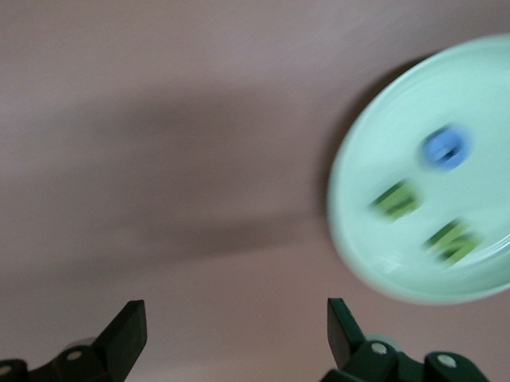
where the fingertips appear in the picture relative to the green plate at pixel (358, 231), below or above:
Below.
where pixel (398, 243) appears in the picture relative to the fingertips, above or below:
Above.
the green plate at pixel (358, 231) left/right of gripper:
Right.
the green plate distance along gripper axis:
0.08 m.
